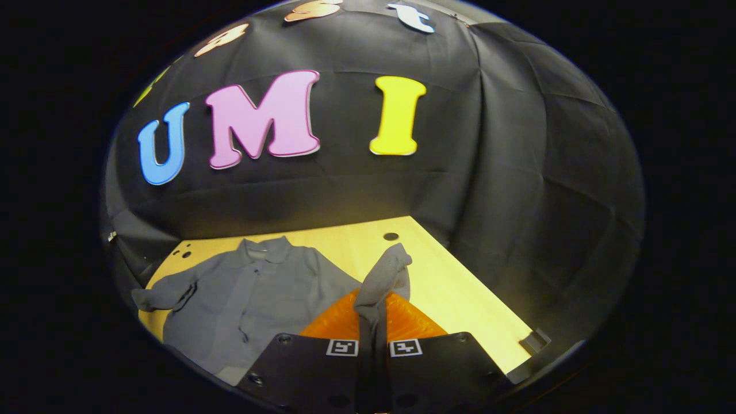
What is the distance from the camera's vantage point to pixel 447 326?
0.845ft

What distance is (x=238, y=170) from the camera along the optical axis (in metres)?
0.445

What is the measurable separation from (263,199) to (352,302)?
1.804ft

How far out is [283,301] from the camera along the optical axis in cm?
32.5

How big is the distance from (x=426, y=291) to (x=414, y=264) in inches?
4.16

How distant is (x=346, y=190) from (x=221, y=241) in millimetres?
559

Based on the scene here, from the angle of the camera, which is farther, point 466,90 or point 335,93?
point 466,90

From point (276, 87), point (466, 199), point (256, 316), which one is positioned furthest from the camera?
point (466, 199)

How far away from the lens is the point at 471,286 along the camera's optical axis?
348mm

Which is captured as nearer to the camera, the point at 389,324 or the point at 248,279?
the point at 389,324

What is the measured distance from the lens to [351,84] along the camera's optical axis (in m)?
0.408

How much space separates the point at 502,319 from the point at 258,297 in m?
0.534

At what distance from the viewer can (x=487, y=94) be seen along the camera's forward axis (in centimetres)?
48.5

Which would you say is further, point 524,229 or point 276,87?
point 524,229

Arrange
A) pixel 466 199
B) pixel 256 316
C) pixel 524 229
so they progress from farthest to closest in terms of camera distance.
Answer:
pixel 466 199
pixel 524 229
pixel 256 316

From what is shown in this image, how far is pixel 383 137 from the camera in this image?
528mm

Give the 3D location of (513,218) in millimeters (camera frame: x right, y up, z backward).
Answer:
(521, -29, -517)

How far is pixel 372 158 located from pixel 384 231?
279 mm

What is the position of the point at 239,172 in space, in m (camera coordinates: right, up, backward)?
(-0.395, 0.136, -0.449)

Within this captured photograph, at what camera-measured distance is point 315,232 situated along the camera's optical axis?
2.081ft

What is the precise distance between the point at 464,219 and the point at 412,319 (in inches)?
28.57

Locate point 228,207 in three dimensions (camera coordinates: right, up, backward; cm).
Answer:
(-48.8, 1.5, -50.5)

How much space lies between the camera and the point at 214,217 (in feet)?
1.656
